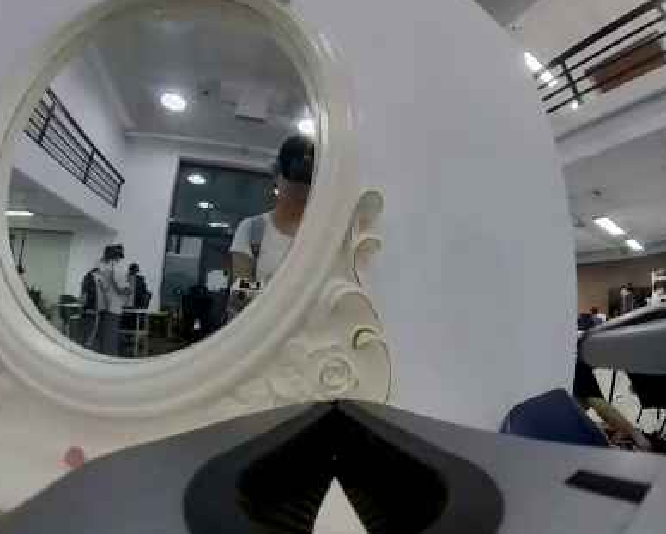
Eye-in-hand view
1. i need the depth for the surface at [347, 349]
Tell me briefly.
The camera is 309 millimeters from the surface at [347, 349].
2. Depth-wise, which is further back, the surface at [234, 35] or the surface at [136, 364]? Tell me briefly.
Probably the surface at [234, 35].
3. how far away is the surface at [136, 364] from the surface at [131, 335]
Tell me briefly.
Roughly 42 millimeters in a straight line.
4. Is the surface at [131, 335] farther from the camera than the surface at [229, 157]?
nope
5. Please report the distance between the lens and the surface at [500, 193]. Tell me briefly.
Looks like 508 millimeters.
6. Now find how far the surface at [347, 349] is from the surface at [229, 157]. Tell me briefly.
About 297 millimeters.
